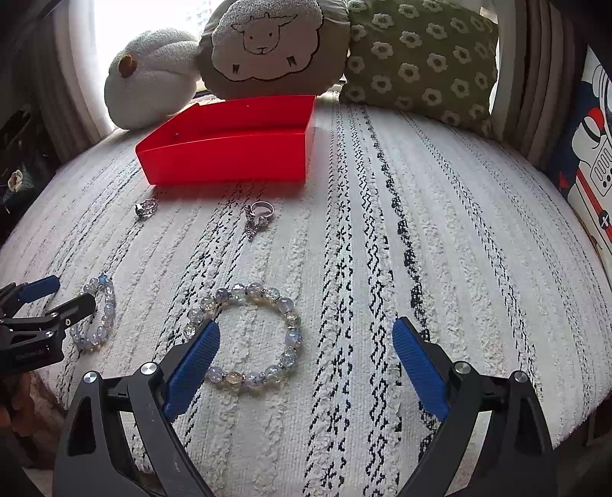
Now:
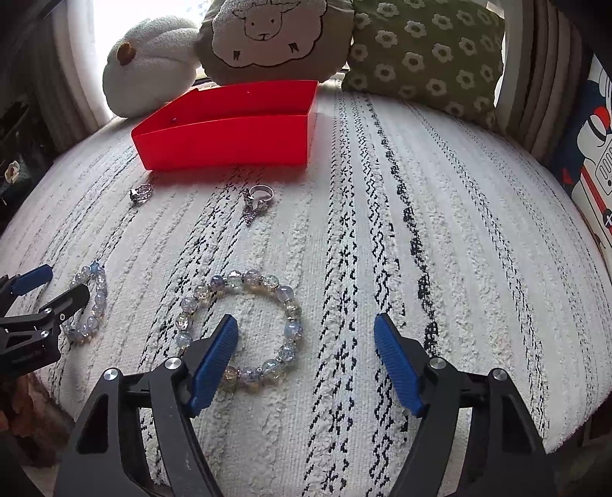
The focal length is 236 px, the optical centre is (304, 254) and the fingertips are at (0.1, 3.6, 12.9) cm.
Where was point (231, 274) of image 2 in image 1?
[235, 287]
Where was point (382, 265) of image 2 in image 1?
[376, 277]
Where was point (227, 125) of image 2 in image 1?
[227, 142]
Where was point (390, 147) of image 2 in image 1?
[386, 160]
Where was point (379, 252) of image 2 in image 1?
[373, 265]
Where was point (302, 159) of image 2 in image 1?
[300, 176]
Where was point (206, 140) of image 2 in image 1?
[208, 157]
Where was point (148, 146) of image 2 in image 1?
[152, 161]
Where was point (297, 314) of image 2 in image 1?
[297, 324]
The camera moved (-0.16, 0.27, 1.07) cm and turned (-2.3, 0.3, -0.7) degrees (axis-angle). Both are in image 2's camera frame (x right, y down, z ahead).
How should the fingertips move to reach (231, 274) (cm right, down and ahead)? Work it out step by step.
Same point in image 1: (235, 287)
Lens distortion: small
With the camera's turn undone = (235, 287) rotated by (2.3, -0.3, 0.7) degrees = (234, 277)
Disparity in x = 234 − 231 = 3 px, too small to triangulate
Depth ≈ 13.9 cm
Right of the camera = (x − centre x) × depth ÷ focal length = (231 − 304) × 13.9 ÷ 236 = -4.3 cm
Down from the camera = (y − centre y) × depth ÷ focal length = (274 − 254) × 13.9 ÷ 236 = 1.2 cm
Offset = (right, down, depth) − fingertips = (-4.3, 1.2, 13.9) − (0.1, 3.6, 12.9) = (-4.4, -2.4, 1.0) cm
Is that point where the fingertips would close? no
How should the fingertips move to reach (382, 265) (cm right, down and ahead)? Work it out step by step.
Same point in image 1: (376, 277)
Lens distortion: small
With the camera's turn undone = (376, 277) rotated by (2.3, -0.3, 0.7) degrees = (374, 268)
Disparity in x = 374 − 382 = -8 px, too small to triangulate
Depth ≈ 14.9 cm
Right of the camera ≈ 5.1 cm
Down from the camera ≈ 0.8 cm
Offset = (right, down, depth) − fingertips = (5.1, 0.8, 14.9) − (0.1, 3.6, 12.9) = (5.0, -2.8, 2.0) cm
Is that point where the fingertips would close? no
